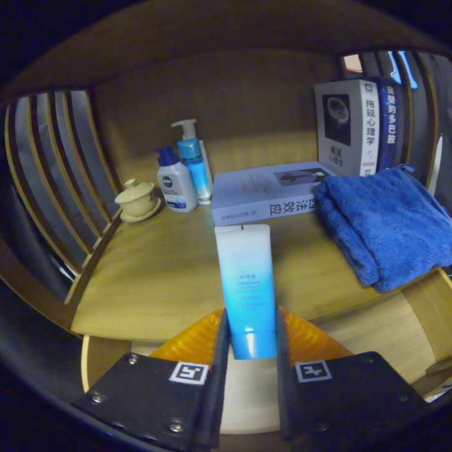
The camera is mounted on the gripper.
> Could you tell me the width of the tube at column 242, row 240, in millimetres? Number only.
33
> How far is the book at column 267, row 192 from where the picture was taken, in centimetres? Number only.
31.5
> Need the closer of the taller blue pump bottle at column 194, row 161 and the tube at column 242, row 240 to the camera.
tube
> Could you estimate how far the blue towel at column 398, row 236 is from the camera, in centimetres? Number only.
16.8
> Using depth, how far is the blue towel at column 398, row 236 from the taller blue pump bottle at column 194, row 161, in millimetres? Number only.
318
